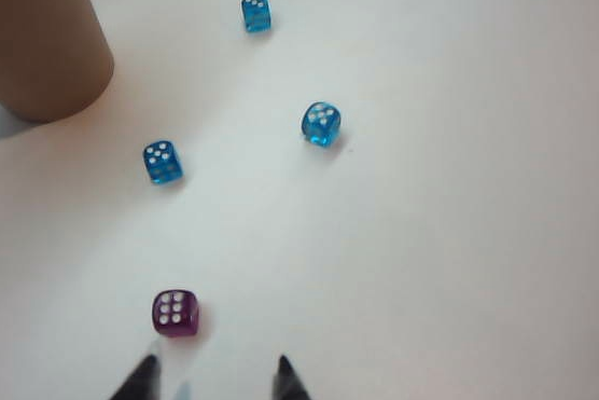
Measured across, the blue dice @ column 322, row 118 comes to 14 millimeters.
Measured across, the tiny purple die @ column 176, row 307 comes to 14 millimeters.
